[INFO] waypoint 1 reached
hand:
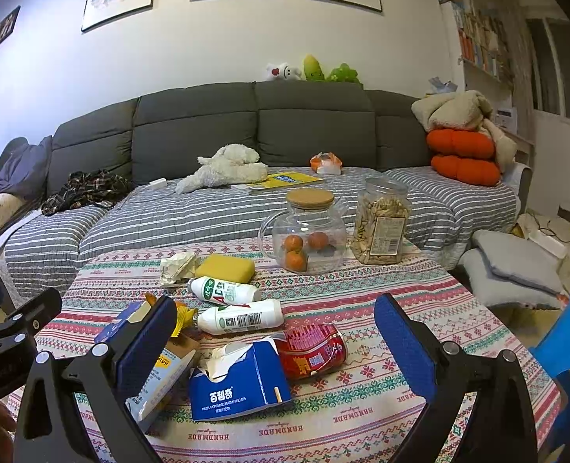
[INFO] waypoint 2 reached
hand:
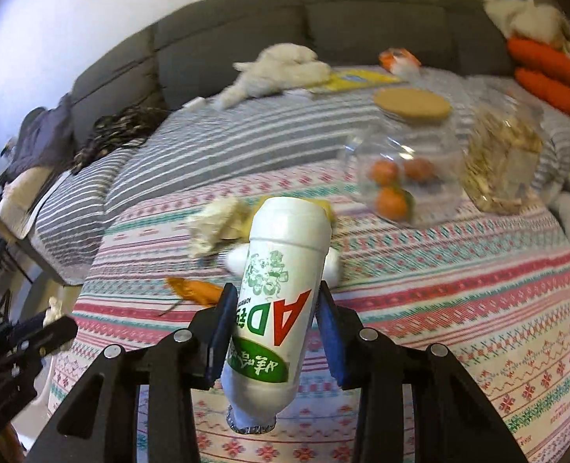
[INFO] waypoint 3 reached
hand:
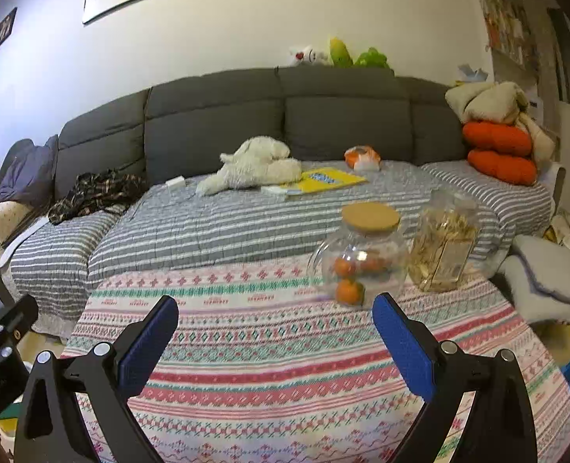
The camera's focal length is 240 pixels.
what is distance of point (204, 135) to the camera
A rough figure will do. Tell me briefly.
Roughly 833 mm.
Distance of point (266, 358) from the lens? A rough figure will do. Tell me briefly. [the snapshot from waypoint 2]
89 mm or so.
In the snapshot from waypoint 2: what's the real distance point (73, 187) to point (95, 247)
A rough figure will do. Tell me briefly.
About 196 mm.
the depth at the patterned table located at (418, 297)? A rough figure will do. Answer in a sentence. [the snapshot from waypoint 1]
I'd say 340 mm.
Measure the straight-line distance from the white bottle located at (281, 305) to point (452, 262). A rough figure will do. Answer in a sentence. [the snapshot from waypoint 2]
I'd say 203 mm.
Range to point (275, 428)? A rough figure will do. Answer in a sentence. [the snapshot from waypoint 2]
That's 141 mm.
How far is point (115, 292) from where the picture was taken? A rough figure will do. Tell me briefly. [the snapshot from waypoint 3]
About 366 mm.
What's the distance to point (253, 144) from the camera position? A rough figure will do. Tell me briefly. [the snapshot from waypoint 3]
Estimated at 750 mm.
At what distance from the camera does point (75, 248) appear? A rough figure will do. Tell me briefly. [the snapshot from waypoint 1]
Depth: 462 mm.
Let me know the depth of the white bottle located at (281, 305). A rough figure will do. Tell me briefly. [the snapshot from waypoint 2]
Somewhere near 93 mm.
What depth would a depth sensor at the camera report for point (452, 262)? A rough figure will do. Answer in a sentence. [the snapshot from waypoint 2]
I'd estimate 201 mm.
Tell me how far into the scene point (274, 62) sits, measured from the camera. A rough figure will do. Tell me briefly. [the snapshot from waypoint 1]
About 1052 mm from the camera.
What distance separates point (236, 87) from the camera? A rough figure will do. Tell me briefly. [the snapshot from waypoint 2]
513 mm.
